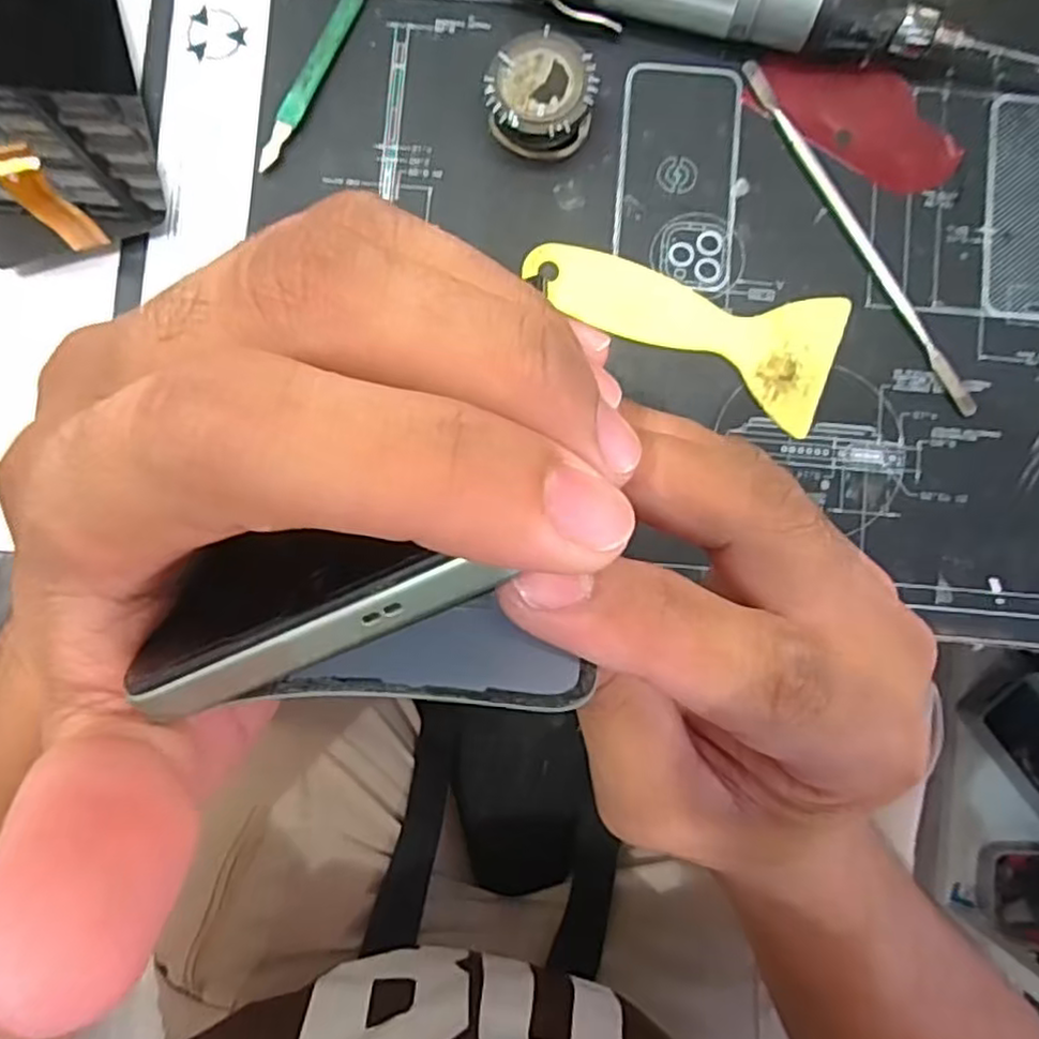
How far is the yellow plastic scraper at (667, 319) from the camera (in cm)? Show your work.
Opposite edges: (521, 265), (829, 373)
Actual size across the line of sight ~ 12.7 cm
Size in the image = sqrt((829 - 521)**2 + (373 - 265)**2) = 326 px
Focal length ~ 730 px
Depth = focal length * actual size / size in the image = 730 * 12.7 / 326 = 28.4 cm
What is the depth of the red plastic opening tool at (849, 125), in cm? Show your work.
Opposite edges: (768, 57), (954, 174)
Actual size across the line of sight ~ 8.6 cm
Size in the image = sqrt((954 - 768)**2 + (174 - 57)**2) = 220 px
Depth = focal length * actual size / size in the image = 730 * 8.6 / 220 = 28.5 cm
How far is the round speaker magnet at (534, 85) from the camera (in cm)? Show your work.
Opposite edges: (546, 26), (546, 160)
Actual size across the line of sight ~ 5.1 cm
Size in the image = 160 - 26 = 134 px
Depth = focal length * actual size / size in the image = 730 * 5.1 / 134 = 27.8 cm
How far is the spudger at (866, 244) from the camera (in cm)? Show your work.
Opposite edges: (745, 62), (971, 417)
Actual size across the line of sight ~ 16.3 cm
Size in the image = sqrt((971 - 745)**2 + (417 - 62)**2) = 421 px
Depth = focal length * actual size / size in the image = 730 * 16.3 / 421 = 28.3 cm
